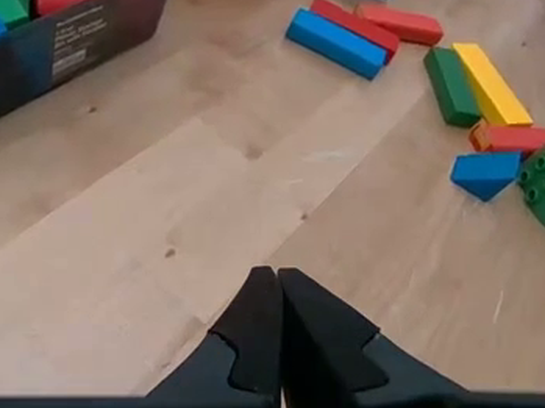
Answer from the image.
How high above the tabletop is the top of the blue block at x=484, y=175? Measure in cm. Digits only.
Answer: 2.6
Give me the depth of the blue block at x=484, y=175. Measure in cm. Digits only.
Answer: 33.9
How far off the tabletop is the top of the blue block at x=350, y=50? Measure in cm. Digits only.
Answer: 1.5
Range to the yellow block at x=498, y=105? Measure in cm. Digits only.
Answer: 38.6
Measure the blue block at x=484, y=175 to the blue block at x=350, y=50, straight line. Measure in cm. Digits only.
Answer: 13.1
